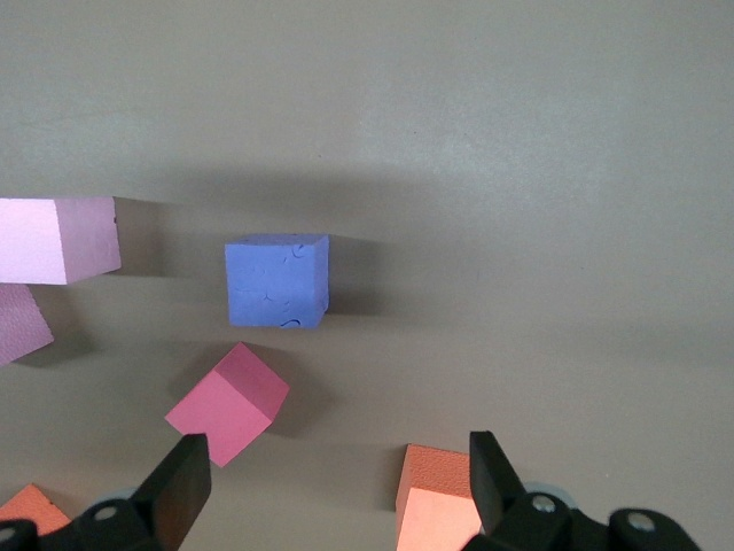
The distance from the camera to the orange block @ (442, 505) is 33.6 cm.
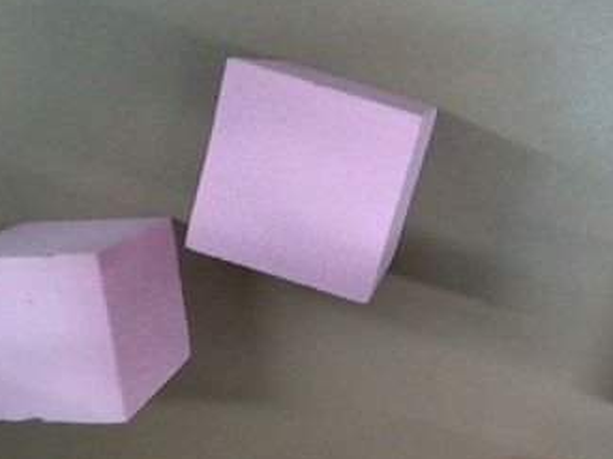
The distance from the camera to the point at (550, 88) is 25.4 cm.
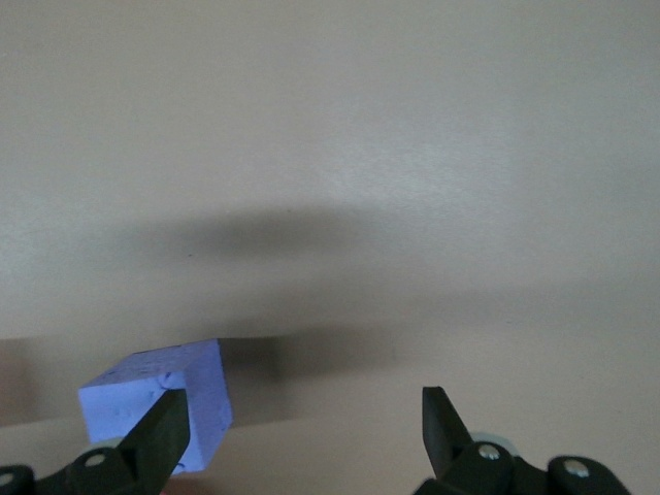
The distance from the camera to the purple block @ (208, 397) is 24.9 cm.
